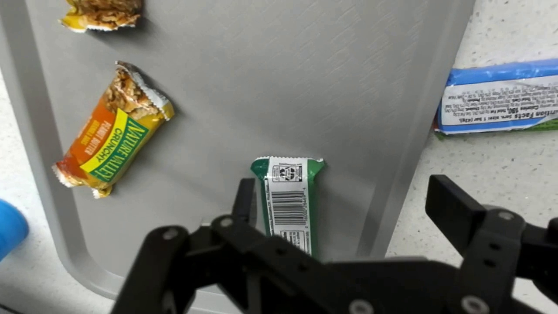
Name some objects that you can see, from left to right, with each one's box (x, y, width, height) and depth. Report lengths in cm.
gray plastic tray: [0, 0, 474, 297]; 22.0 cm
blue plastic cup: [0, 199, 29, 62]; 31.3 cm
orange granola bar: [53, 61, 121, 137]; 22.3 cm
green snack bar: [251, 157, 74, 100]; 24.3 cm
blue snack bar: [436, 59, 122, 75]; 19.5 cm

